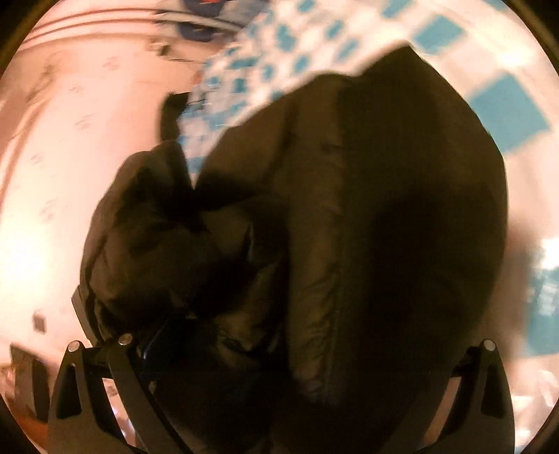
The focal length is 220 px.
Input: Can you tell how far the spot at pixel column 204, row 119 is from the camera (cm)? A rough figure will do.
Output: 62 cm.
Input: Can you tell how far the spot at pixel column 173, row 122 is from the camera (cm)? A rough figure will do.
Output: 66 cm.
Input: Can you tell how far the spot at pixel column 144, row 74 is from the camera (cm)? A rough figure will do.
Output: 73 cm.
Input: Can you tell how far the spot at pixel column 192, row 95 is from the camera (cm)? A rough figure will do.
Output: 66 cm.
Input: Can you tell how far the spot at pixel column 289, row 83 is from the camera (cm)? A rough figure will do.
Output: 35 cm.
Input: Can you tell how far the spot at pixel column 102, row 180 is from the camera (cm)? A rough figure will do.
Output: 64 cm.
